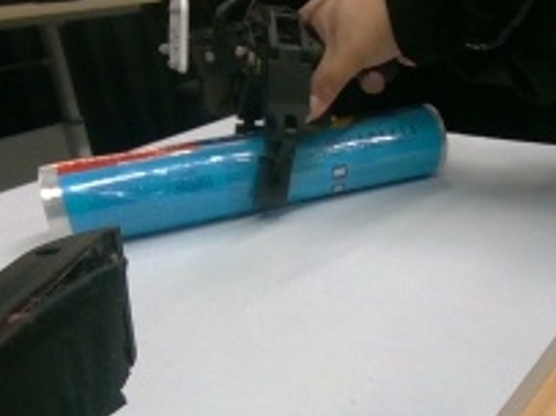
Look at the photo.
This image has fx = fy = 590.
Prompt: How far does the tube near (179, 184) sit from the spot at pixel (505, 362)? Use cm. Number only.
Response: 25.5

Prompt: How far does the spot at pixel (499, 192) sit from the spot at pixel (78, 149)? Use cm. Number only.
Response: 170.5

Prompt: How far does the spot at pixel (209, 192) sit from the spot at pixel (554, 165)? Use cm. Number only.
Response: 29.9

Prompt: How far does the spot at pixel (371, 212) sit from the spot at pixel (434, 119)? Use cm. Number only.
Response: 10.3

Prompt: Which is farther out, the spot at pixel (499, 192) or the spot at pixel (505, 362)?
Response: spot at pixel (499, 192)

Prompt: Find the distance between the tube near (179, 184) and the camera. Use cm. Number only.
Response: 42.8

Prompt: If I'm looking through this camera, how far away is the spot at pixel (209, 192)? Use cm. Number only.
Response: 43.4

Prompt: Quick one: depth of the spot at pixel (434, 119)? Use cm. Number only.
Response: 48.3

